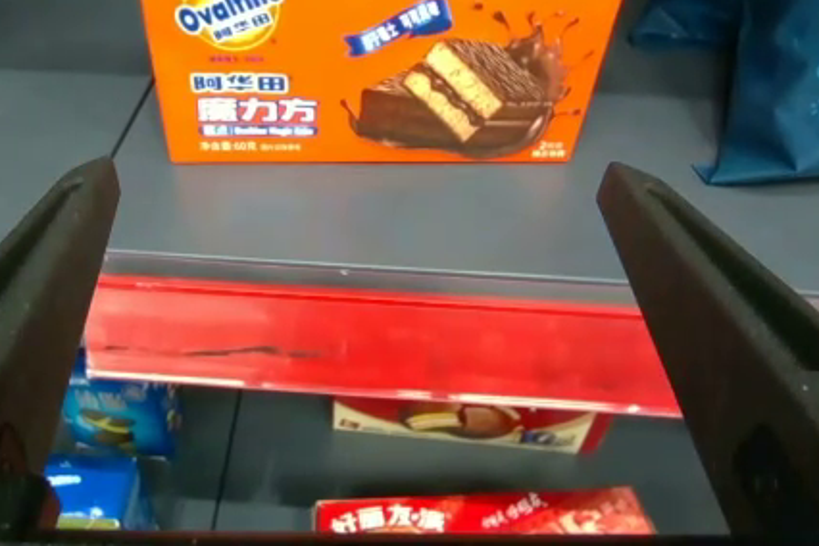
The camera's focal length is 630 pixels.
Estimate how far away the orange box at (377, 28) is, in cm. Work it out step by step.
Physical size ≈ 17.8 cm
Endpoints: (147, 28), (612, 28)
Size in pixels = 612 - 147 = 465 px
Depth = focal length · physical size / size in pixels = 630 · 17.8 / 465 = 24.1 cm
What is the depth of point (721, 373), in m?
0.085
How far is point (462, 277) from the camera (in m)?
0.226
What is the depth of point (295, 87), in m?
0.256
